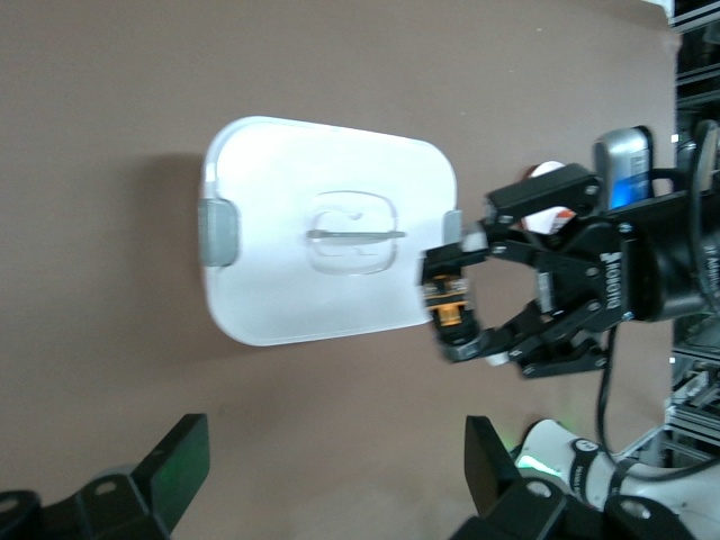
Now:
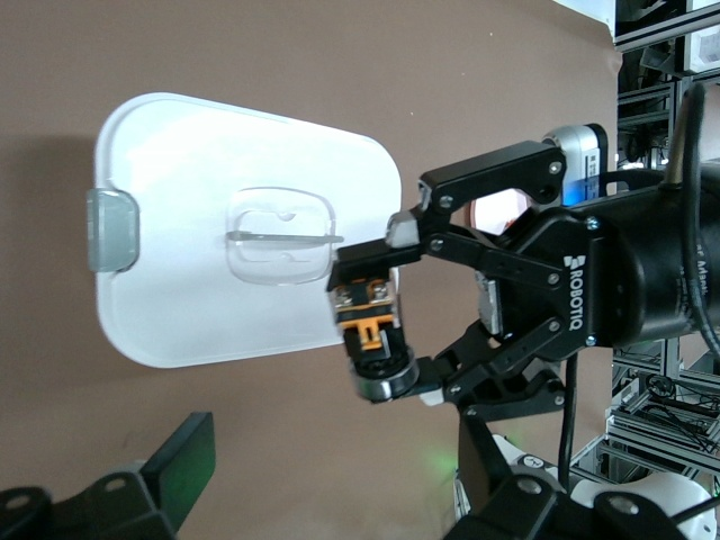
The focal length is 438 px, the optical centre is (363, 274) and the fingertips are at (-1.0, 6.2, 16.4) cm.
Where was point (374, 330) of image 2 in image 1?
[450, 312]
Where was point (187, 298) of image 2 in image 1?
[277, 288]
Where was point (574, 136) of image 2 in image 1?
[621, 140]
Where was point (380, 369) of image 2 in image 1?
[457, 339]
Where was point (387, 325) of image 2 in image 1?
[461, 308]
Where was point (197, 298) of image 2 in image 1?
[285, 287]
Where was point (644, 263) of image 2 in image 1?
[663, 260]
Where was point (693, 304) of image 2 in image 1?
[703, 291]
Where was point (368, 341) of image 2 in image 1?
[446, 320]
